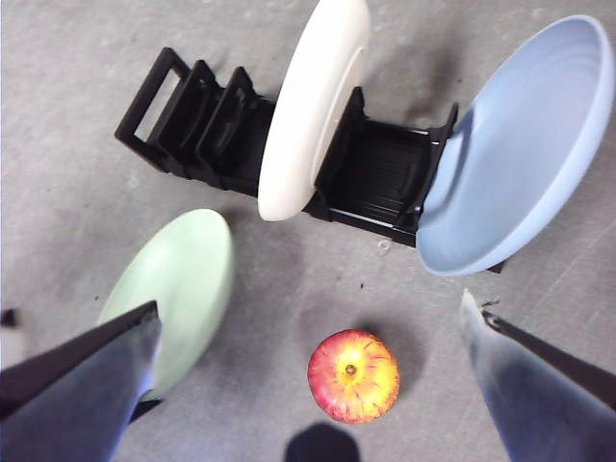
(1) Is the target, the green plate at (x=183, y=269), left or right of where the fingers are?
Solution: left
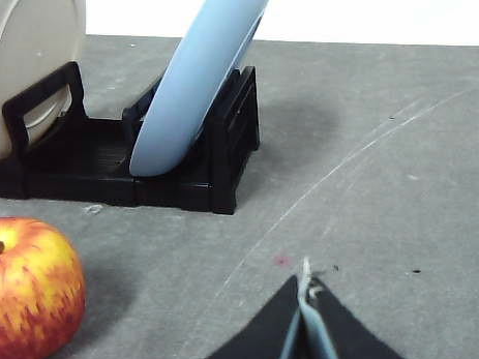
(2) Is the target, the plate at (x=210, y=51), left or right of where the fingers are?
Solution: left
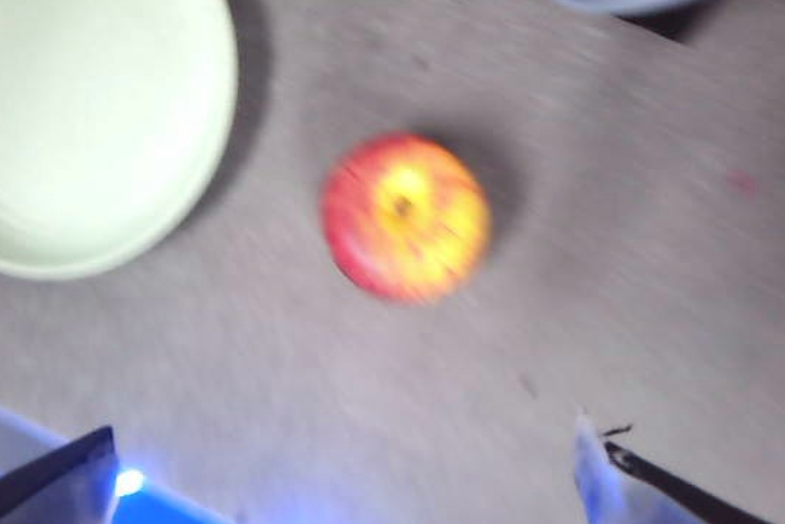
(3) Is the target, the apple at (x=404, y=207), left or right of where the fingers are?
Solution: right
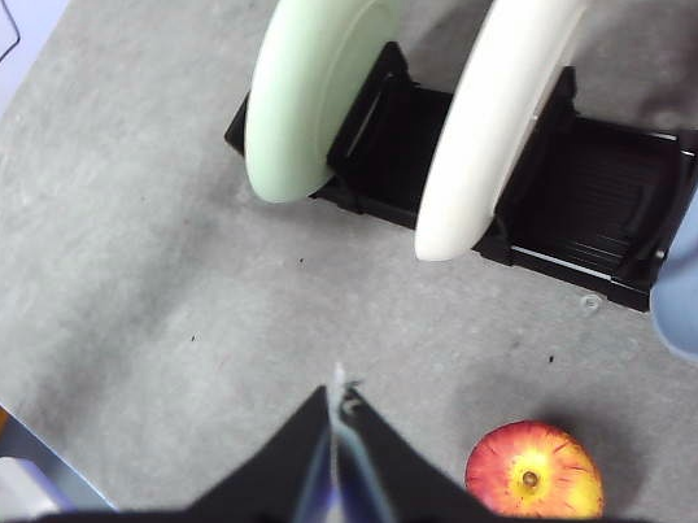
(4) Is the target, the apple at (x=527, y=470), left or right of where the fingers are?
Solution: right
